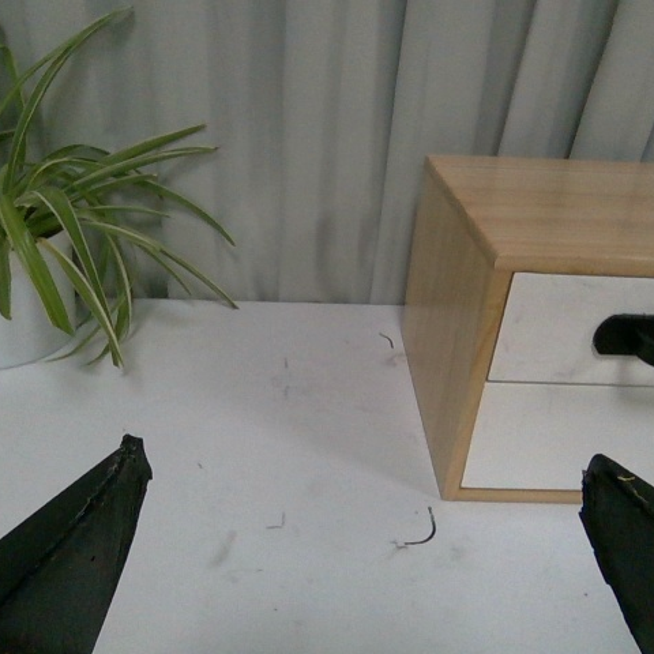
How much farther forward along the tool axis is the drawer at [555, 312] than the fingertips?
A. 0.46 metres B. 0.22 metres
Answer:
B
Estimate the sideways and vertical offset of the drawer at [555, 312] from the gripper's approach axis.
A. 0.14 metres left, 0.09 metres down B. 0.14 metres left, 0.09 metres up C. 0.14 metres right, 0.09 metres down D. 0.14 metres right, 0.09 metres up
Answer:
C
